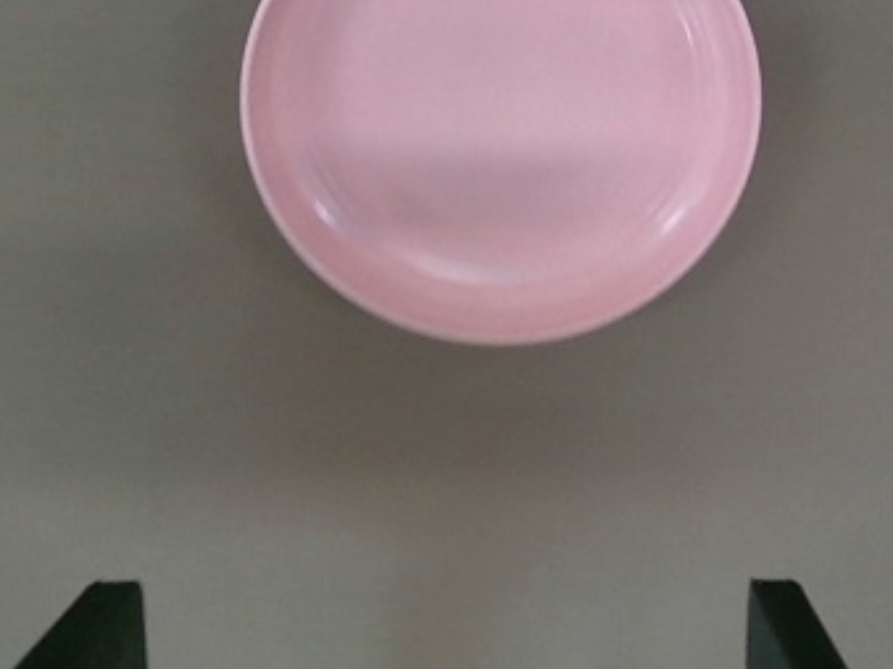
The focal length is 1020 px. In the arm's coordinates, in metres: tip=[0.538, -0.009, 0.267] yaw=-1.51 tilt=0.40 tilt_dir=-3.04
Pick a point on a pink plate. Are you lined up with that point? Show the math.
Pink plate: at (501, 101)
Where the gripper would land: (473, 56)
Error right in the picture ≈ 0.011 m
Error up in the picture ≈ -0.019 m
Picture right, in the arm's axes = (cos(yaw), sin(yaw)) = (cos(-1.51), sin(-1.51)) = (0.061, -0.998)
Picture up, in the arm's axes = (-sin(yaw), cos(yaw)) = (0.998, 0.061)
Move = error right · picture right + error up · picture up = 0.011 · (0.061, -0.998) + (-0.019) · (0.998, 0.061) = (-0.018, -0.012) m
Goal = tip + move = (0.538, -0.009) + (-0.018, -0.012) = (0.520, -0.021) m
Distance to move = √((-0.018)² + (-0.012)²) = 0.022 m
Lined up (within 0.02 m)? 0.022 ≥ 0.02, so no
